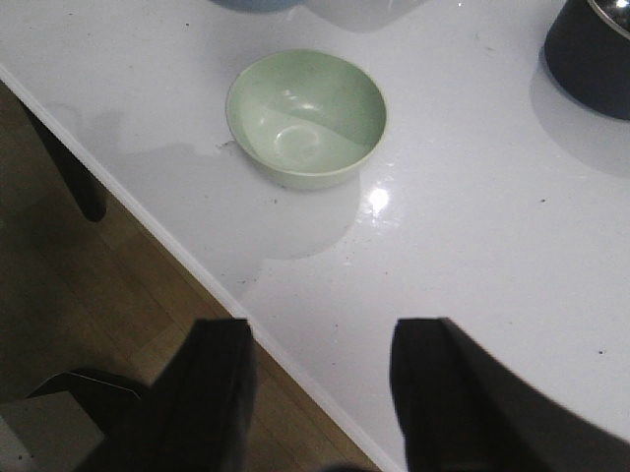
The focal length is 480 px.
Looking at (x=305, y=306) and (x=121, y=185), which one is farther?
(x=121, y=185)

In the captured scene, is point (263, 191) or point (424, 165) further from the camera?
point (424, 165)

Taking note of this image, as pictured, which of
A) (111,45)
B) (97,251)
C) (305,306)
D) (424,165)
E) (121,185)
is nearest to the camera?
(305,306)

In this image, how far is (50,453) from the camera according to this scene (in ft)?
2.242

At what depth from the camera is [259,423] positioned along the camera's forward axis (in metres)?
1.038

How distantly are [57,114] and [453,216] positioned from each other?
370 mm

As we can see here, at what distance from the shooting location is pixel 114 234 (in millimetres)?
1217

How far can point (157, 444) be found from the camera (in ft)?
0.246

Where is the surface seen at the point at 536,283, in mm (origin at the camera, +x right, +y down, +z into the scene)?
(187, 49, 405)

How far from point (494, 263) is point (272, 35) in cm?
32.3

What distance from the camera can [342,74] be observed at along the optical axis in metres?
0.429

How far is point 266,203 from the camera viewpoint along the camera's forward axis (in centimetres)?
42.0

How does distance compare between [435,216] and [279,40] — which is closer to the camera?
[435,216]

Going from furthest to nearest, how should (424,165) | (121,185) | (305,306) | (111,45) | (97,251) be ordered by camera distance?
(97,251) > (111,45) > (424,165) > (121,185) > (305,306)

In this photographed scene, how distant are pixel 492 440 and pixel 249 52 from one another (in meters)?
0.485

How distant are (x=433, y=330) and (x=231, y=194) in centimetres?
33.5

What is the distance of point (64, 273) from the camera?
45.64 inches

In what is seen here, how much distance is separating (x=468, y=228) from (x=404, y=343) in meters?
0.345

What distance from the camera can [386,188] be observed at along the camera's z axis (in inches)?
17.23

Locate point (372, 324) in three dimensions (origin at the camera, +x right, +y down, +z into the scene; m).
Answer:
(0.047, 0.078, 0.376)

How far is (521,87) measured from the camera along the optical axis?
0.514 meters

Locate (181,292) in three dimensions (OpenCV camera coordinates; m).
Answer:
(-0.311, 0.162, 1.161)
